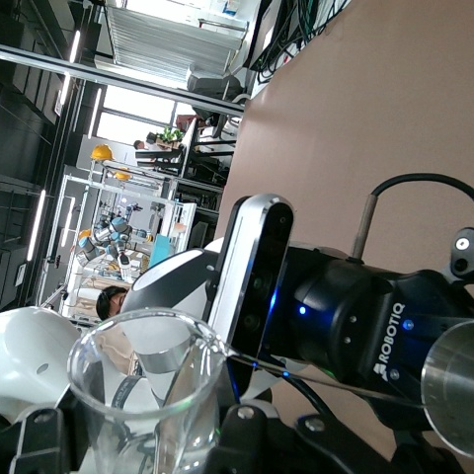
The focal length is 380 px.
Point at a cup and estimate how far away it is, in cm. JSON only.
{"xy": [144, 370], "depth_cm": 15.5}
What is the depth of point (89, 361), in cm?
14.1
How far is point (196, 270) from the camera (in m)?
0.331
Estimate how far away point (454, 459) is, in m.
0.178
